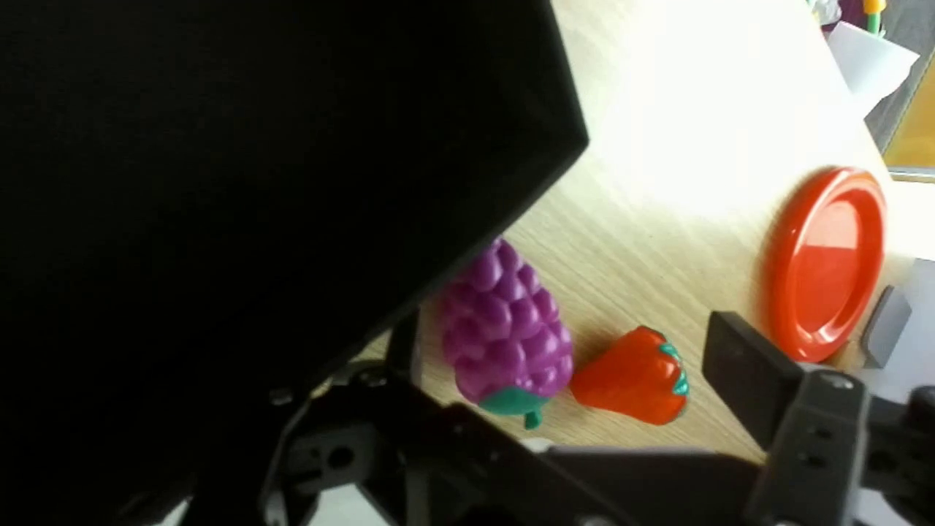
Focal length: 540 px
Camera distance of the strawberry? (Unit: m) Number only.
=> 0.236
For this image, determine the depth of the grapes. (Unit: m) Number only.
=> 0.182
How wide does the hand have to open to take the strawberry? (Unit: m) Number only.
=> 0.041
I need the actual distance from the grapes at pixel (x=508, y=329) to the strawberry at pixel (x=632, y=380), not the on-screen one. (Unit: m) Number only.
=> 0.085
